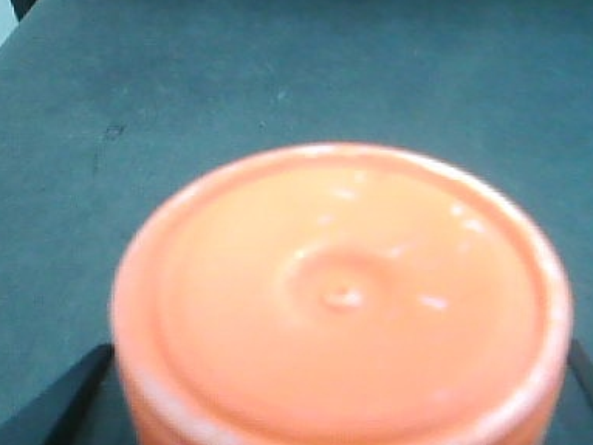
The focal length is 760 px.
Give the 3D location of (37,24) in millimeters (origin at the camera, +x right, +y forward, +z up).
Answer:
(-200, 596, 154)

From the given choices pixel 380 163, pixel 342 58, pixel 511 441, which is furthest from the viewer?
pixel 342 58

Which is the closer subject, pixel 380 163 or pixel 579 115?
pixel 380 163

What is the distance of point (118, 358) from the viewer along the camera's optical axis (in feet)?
0.26

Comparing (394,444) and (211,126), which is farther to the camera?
(211,126)

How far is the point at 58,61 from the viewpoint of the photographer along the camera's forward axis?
55.0cm

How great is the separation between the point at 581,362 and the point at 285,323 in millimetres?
43

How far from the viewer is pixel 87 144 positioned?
47.1 centimetres

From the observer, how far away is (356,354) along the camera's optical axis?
0.256 feet

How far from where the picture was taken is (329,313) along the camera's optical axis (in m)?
0.08

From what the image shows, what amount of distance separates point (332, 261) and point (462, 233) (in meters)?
0.02

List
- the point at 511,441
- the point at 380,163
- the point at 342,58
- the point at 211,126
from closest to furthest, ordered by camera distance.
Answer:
1. the point at 511,441
2. the point at 380,163
3. the point at 211,126
4. the point at 342,58

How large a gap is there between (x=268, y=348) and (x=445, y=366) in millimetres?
18

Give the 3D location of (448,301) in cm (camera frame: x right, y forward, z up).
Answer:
(1.6, 8.2, -0.8)

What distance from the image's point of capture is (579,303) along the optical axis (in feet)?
1.27

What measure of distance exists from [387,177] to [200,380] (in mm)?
36

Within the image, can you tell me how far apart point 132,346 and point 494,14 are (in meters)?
0.56

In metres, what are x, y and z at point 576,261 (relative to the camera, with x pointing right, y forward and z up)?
(0.147, 0.401, -0.020)

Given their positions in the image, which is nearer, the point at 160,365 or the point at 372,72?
the point at 160,365

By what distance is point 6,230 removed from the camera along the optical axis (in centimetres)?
42.0

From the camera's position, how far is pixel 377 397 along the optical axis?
0.246 ft

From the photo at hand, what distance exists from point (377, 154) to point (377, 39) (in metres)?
0.48

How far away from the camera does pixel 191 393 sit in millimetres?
75
